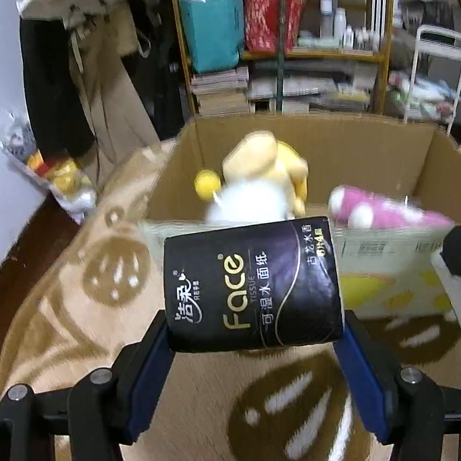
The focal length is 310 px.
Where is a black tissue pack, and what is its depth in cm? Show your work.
Pixel: (253, 285)
Edges: (165, 299), (337, 277)
Span in pixels = √((337 − 165)² + (299 − 277)²) = 173 px
Real span ≈ 6.2 cm
Distance from the camera = focal length × real span / span in pixels = 310 × 6.2 / 173 = 11.1 cm
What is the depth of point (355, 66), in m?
0.92
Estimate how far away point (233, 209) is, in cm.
18.0
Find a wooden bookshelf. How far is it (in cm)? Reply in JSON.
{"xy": [284, 12], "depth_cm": 70.3}
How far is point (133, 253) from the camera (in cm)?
32.2
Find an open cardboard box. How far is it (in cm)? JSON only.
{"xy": [444, 157], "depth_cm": 23.7}
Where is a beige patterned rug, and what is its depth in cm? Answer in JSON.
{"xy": [309, 420], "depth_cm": 18.9}
